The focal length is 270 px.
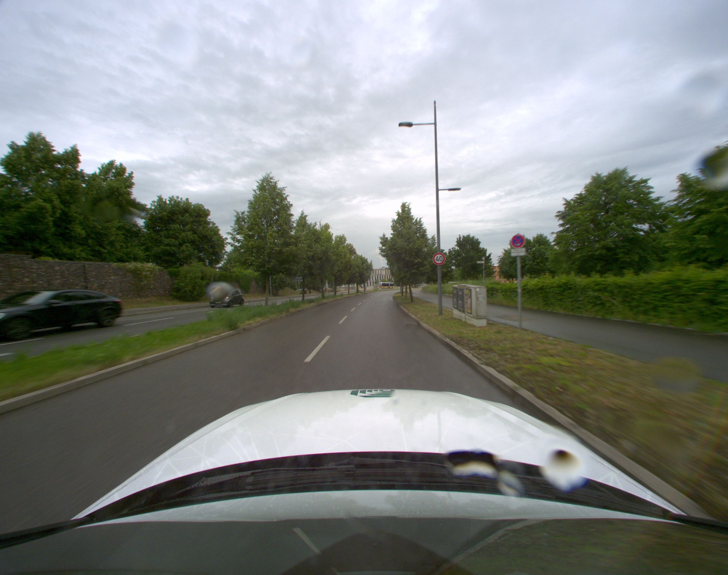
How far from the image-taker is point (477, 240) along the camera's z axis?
39924 mm

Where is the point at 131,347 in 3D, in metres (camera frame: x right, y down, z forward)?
(-5.80, 1.47, 6.65)

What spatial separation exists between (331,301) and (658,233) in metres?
28.1

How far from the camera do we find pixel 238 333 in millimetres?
9396

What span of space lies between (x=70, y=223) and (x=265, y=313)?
21.8m

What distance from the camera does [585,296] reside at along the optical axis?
1047 centimetres

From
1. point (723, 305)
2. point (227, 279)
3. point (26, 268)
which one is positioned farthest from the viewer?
point (227, 279)

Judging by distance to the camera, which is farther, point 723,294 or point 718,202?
point 718,202

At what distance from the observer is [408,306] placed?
66.4 ft

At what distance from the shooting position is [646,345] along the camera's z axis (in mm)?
5661

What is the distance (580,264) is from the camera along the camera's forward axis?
79.8 ft

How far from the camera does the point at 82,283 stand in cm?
1928

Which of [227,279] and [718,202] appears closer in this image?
[718,202]

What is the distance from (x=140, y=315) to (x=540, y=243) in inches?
2057

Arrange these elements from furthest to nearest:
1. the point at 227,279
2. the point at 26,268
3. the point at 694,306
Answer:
the point at 227,279 → the point at 26,268 → the point at 694,306

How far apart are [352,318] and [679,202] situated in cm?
2338

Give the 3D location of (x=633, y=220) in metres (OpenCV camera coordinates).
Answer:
(19.23, -4.70, 19.84)

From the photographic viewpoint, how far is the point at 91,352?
19.1ft

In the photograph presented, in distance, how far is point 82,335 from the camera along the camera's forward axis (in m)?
9.71

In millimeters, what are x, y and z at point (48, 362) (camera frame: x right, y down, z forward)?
(-6044, 1424, 5136)

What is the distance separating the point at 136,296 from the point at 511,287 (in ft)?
96.4

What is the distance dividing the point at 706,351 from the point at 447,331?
5.21 meters
